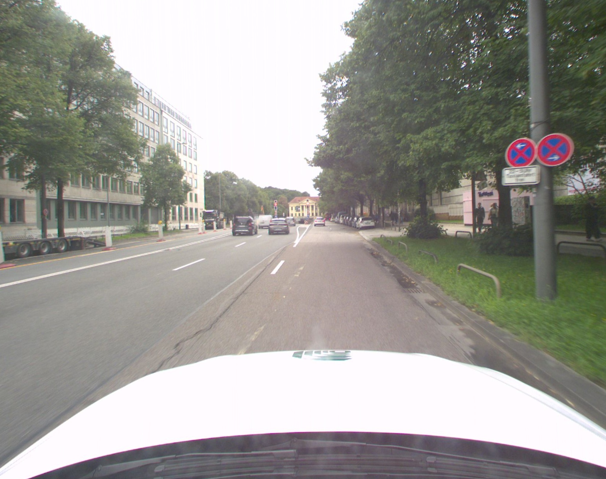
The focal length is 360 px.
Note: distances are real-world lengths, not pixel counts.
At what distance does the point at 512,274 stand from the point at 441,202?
5621 cm

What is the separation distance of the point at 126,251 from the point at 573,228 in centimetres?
2295

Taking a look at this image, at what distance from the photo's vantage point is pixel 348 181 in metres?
39.6

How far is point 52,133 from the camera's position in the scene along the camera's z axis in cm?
1948

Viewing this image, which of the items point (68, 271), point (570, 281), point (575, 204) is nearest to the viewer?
point (570, 281)

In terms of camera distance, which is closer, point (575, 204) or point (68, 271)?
point (68, 271)

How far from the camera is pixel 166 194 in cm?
4596

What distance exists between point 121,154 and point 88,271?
18.1 metres

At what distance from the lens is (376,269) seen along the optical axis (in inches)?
403

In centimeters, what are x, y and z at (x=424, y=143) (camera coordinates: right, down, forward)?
(289, -225, 822)

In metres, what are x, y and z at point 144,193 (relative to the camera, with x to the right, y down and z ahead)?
(-20.60, -6.07, 47.10)

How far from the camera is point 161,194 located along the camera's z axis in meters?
45.7

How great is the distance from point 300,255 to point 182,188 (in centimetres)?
3820

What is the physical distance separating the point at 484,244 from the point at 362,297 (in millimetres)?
6119

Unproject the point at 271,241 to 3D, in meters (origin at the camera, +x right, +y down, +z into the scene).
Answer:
(-2.09, 0.08, 23.64)

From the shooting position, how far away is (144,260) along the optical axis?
44.4 ft

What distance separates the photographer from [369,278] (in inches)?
348

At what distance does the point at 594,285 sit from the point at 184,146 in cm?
7261

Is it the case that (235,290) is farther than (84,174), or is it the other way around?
(84,174)

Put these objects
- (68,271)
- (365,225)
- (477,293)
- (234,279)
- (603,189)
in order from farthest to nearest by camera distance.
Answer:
(365,225), (603,189), (68,271), (234,279), (477,293)

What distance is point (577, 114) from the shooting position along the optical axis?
6693mm

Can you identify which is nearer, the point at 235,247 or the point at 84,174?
the point at 235,247

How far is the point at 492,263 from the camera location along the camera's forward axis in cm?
853
